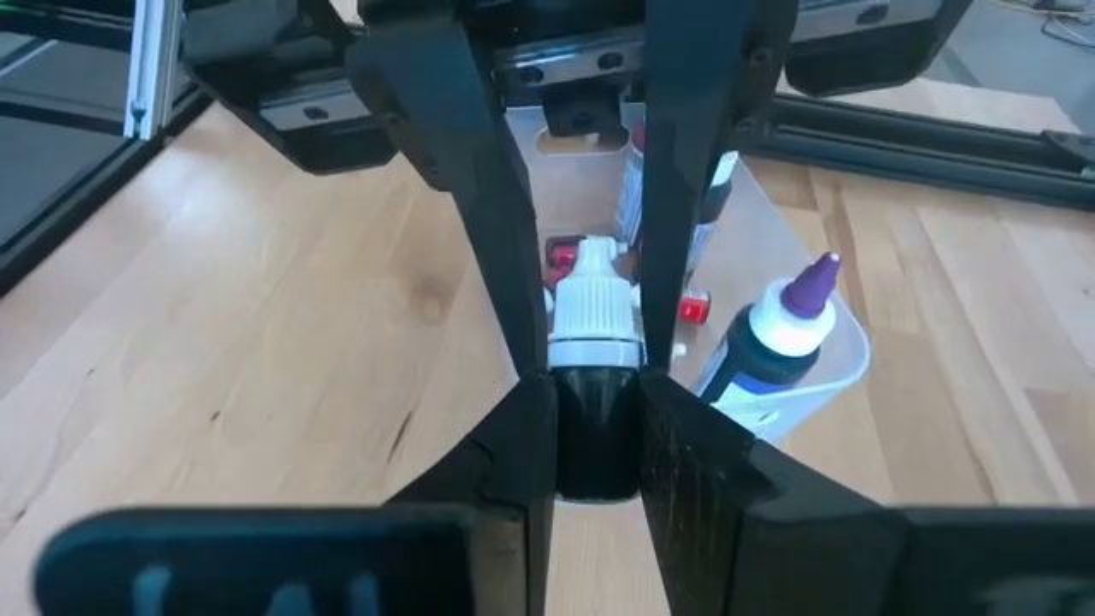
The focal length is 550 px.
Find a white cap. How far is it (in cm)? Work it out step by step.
Location: (594, 334)
Opposite edges: (555, 302), (630, 302)
Apparent size = 630 - 555 = 75 px
Actual size ≈ 1.4 cm
Depth = focal length × actual size / apparent size = 550 × 1.4 / 75 = 10.3 cm
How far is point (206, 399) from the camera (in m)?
0.267
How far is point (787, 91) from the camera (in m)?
0.483
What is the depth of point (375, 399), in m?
0.275
